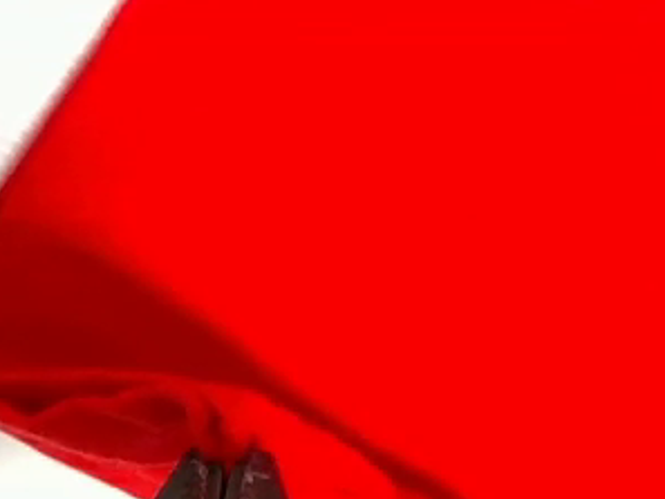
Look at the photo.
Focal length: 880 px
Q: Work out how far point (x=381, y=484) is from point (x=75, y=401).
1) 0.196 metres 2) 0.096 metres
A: 2
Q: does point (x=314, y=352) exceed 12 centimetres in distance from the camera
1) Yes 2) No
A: 1
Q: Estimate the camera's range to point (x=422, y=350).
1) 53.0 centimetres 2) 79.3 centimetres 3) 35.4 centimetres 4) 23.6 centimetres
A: 4
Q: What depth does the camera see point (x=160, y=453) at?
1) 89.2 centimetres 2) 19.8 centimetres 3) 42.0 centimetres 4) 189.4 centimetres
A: 2
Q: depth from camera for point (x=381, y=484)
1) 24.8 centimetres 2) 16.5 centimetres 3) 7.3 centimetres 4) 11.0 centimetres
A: 1
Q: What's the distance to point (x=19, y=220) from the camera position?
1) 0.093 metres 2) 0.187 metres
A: 2
